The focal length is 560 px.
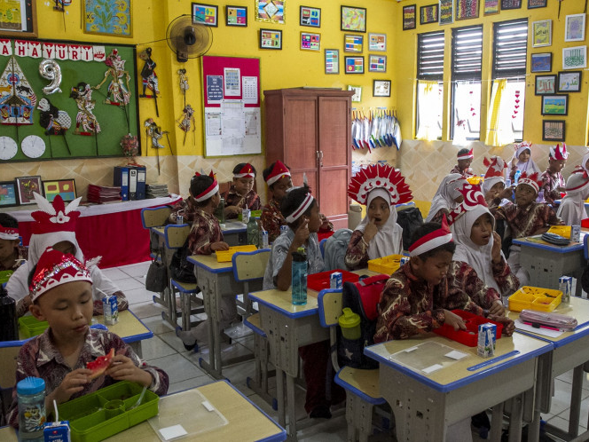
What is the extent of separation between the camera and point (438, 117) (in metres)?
10.1

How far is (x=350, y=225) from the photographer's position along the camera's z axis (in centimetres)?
841

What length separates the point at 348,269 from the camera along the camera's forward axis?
3983mm

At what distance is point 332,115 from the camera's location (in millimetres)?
9063

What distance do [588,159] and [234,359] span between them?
5.94 m

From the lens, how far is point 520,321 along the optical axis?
2.85m

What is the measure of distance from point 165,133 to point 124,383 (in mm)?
6461

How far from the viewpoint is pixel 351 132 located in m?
9.59

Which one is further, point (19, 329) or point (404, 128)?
point (404, 128)

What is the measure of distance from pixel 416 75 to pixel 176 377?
7.84m

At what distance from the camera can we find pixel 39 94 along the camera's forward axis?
22.9 ft

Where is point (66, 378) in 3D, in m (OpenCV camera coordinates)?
(-0.74, 0.51, 1.81)

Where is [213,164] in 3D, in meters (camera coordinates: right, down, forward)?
(-1.22, -0.85, 8.41)

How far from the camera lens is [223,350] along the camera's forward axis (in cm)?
475

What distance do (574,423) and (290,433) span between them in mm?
1642

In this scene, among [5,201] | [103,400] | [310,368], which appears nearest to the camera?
[103,400]

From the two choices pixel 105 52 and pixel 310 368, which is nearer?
pixel 310 368

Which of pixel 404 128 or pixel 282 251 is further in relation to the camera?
pixel 404 128

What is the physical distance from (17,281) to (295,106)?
5.96 metres

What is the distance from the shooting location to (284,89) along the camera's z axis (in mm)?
8367

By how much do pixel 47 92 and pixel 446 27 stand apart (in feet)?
21.4

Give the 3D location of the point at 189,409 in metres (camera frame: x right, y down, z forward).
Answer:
(-0.37, 0.67, 2.00)

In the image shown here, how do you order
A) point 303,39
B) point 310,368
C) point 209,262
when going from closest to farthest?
point 310,368
point 209,262
point 303,39
